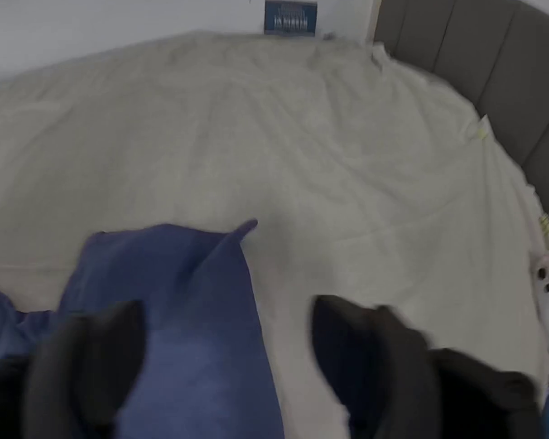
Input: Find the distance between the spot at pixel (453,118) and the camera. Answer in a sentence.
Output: The camera sees the spot at pixel (453,118) at a depth of 384mm.
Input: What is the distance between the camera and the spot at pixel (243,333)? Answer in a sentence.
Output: Measured from the camera, the spot at pixel (243,333) is 180mm away.
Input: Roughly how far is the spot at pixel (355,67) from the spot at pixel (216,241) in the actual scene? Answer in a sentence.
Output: The segment joining the spot at pixel (355,67) and the spot at pixel (216,241) has a length of 504mm.
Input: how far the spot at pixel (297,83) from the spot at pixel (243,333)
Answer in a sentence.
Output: The vector from the spot at pixel (297,83) to the spot at pixel (243,333) has a length of 399mm.
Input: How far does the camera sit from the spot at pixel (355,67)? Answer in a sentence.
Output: Seen from the camera, the spot at pixel (355,67) lies at a depth of 491mm.
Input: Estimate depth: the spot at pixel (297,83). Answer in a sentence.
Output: The z-distance from the camera to the spot at pixel (297,83) is 409mm.
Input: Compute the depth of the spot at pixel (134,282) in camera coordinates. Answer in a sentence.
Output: From where the picture was taken, the spot at pixel (134,282) is about 180mm away.
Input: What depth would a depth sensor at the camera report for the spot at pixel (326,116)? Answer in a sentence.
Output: The spot at pixel (326,116) lies at roughly 349mm from the camera.
